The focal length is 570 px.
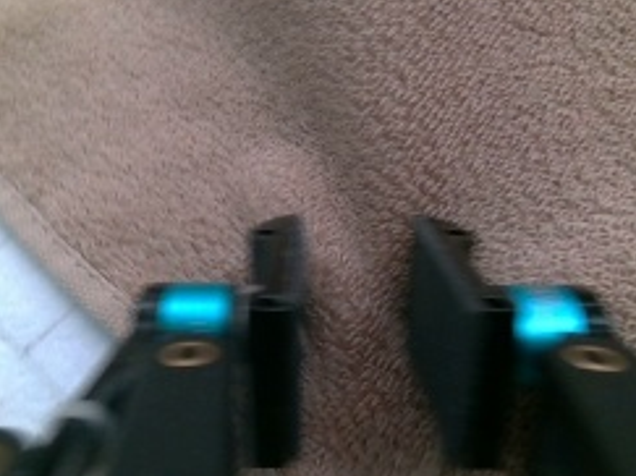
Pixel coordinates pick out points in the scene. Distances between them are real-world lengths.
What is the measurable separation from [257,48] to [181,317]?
0.08 metres

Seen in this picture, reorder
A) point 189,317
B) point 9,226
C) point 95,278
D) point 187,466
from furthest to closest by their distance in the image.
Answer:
point 9,226
point 95,278
point 189,317
point 187,466

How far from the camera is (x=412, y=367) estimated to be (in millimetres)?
93

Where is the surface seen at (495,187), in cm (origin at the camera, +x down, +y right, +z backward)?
(-1.0, 3.5, -11.3)

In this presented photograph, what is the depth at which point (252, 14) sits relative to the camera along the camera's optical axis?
5.54 inches

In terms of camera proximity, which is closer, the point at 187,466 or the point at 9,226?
the point at 187,466

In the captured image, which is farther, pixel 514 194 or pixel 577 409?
pixel 514 194

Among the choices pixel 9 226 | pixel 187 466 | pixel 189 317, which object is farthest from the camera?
pixel 9 226

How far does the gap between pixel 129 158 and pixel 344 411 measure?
0.06 meters

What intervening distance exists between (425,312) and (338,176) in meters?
0.04

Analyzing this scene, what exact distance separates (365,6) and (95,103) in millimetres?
70

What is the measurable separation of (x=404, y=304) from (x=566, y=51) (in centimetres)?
8.3

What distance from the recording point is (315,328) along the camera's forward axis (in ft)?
0.31

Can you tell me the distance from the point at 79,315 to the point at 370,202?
0.06m

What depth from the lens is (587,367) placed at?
6.8cm

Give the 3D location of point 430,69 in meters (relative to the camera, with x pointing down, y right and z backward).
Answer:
(-0.039, 0.026, -0.132)

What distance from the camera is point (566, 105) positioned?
12.7cm

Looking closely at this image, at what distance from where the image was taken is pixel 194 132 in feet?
0.39

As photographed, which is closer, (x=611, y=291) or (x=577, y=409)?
(x=577, y=409)

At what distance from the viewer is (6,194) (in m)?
0.12

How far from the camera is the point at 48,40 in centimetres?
13.5

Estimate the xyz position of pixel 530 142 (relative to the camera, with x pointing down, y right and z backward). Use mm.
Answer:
(-20, 44, -120)

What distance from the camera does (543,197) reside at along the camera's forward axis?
0.365 ft
